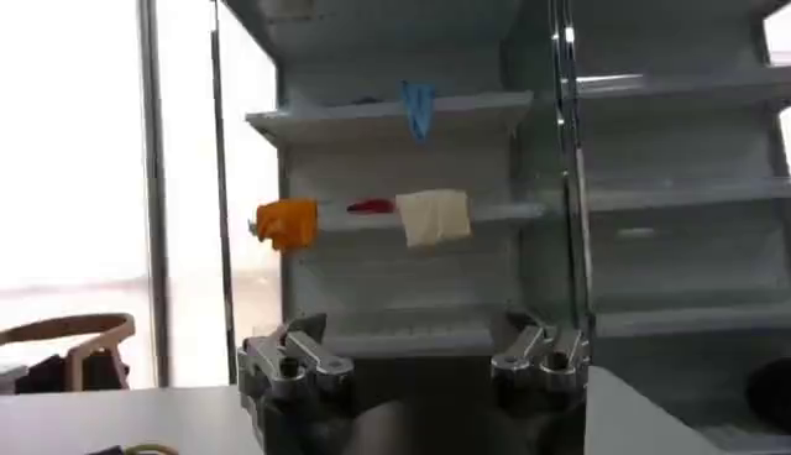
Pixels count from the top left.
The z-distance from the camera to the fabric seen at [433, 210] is 47.2 in.
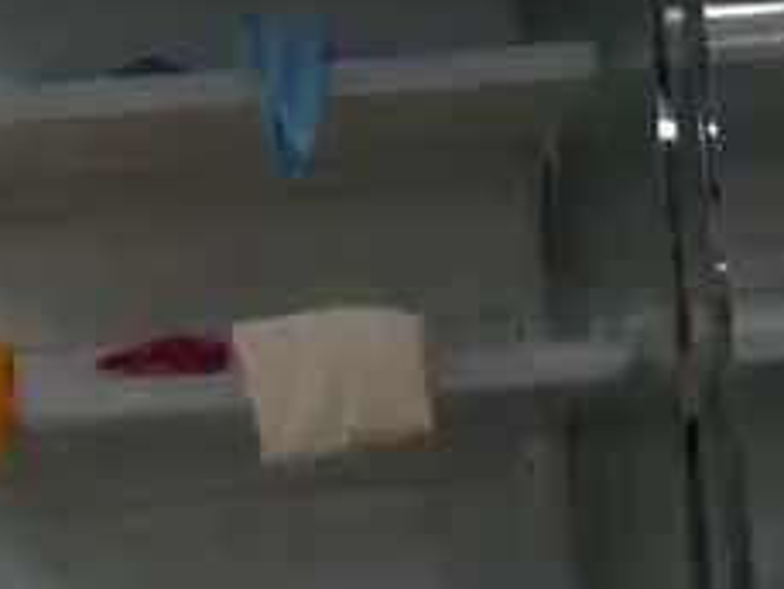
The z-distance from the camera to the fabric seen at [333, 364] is 48.3 in.
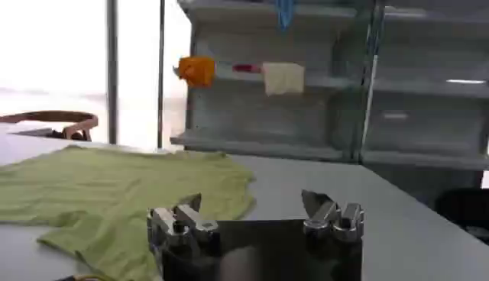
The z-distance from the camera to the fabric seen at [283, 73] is 48.7 in.
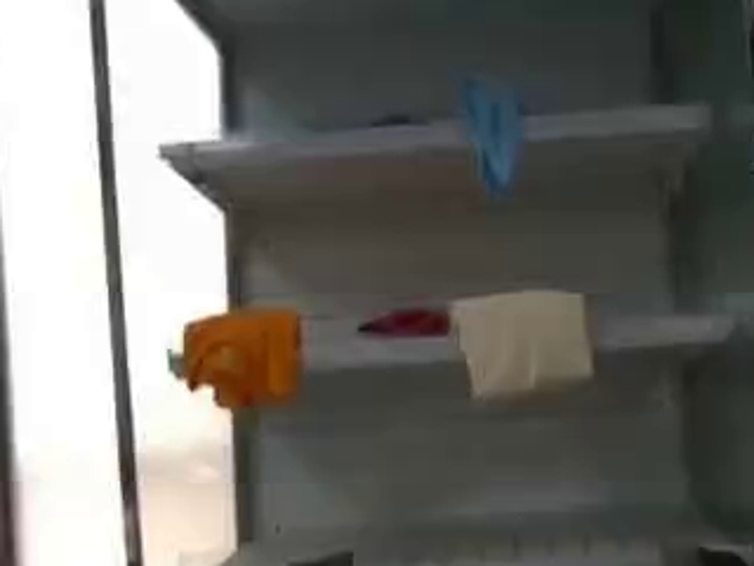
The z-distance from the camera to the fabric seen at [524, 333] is 47.4 in.
